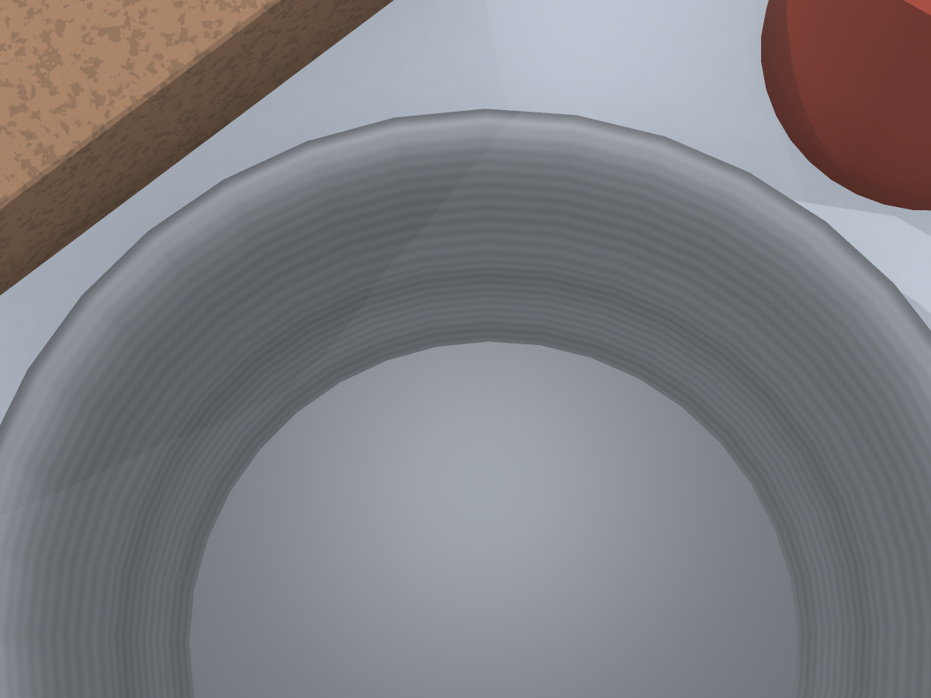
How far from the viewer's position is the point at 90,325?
60.9 cm

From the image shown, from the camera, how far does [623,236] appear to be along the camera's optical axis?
617mm

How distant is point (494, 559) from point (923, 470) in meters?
0.082

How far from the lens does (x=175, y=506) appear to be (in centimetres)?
61.0

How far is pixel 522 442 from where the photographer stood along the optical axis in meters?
0.616

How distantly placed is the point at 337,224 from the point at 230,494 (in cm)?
5.5

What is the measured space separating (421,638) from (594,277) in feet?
0.251

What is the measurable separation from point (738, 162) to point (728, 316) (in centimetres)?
3.6

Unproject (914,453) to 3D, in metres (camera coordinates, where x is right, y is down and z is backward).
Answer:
(0.084, 0.020, -0.606)

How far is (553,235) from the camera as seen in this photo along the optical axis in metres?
0.618

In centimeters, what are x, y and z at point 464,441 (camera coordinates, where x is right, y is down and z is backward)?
(0.0, 1.8, -61.6)

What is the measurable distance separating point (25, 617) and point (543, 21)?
0.156m

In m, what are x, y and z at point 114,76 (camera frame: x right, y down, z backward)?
(-0.064, -0.050, -0.589)

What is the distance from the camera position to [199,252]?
614 mm

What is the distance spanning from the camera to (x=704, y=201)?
616 mm

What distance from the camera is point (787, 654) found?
1.989ft

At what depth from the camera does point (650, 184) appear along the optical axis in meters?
0.617
